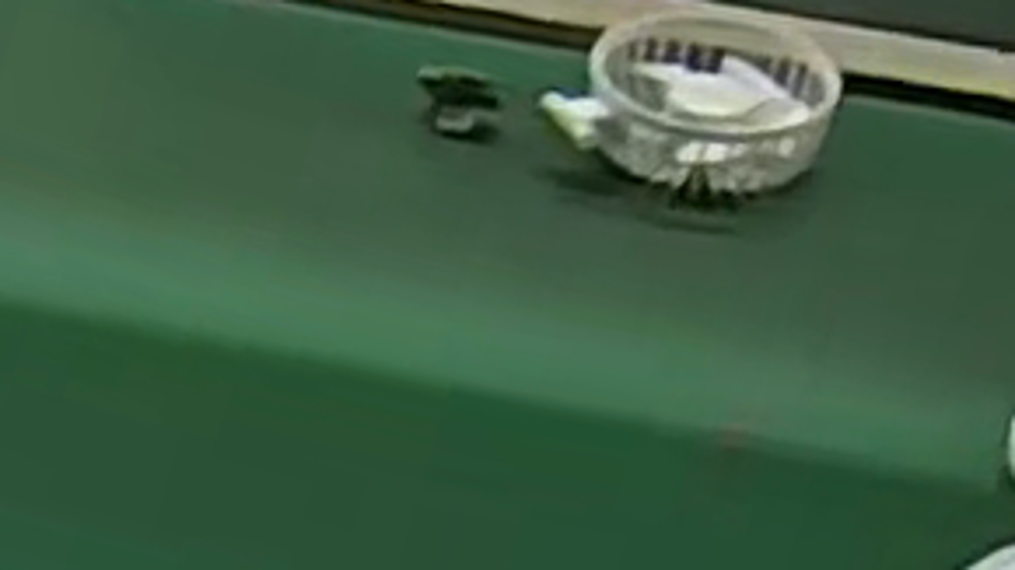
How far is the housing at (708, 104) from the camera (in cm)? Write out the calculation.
Edge pixels: (537, 104), (839, 104)
Actual span ≈ 11.1 cm
Span in the image = 839 − 537 = 302 px
Focal length ≈ 2170 px
Depth = focal length × actual span ÷ span in the image = 2170 × 11.1 ÷ 302 = 79.8 cm
